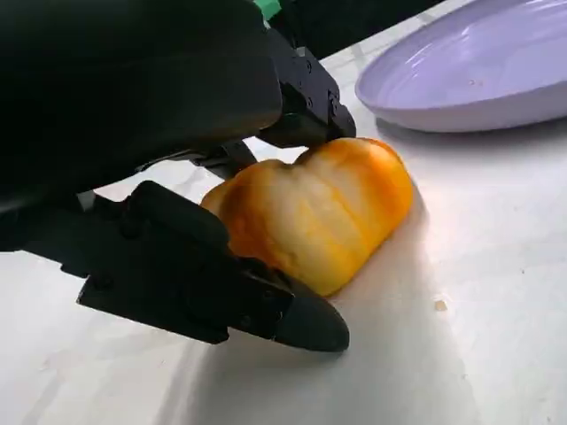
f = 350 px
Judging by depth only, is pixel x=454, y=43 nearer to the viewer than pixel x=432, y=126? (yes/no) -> no
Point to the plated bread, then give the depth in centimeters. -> I can't spot any plated bread.
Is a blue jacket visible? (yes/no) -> no
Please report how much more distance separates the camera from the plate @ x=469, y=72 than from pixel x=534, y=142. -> I'd say 8.0 centimeters.
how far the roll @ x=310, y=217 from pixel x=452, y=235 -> Straight line: 5.7 centimeters.
